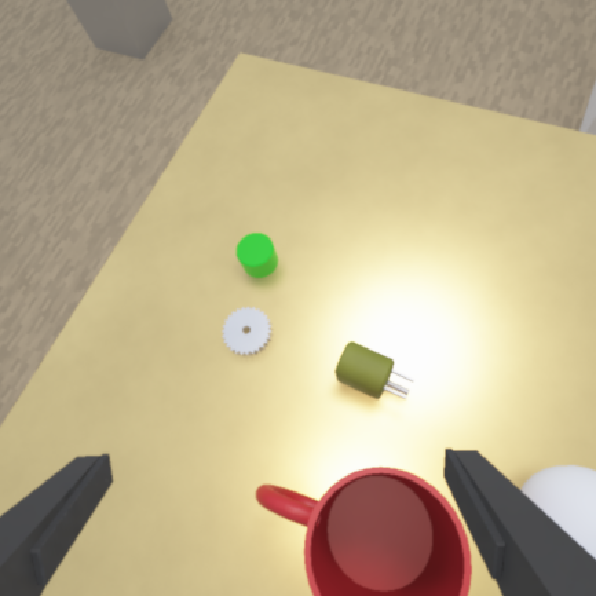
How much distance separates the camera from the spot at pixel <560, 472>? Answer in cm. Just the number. 24.7
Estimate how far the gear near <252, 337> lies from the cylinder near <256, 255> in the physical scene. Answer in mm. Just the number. 64
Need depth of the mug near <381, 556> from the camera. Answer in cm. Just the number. 28.1
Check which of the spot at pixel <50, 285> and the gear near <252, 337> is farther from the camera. spot at pixel <50, 285>
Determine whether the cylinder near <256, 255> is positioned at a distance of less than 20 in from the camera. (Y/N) Y
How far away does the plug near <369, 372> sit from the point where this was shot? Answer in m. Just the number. 0.291
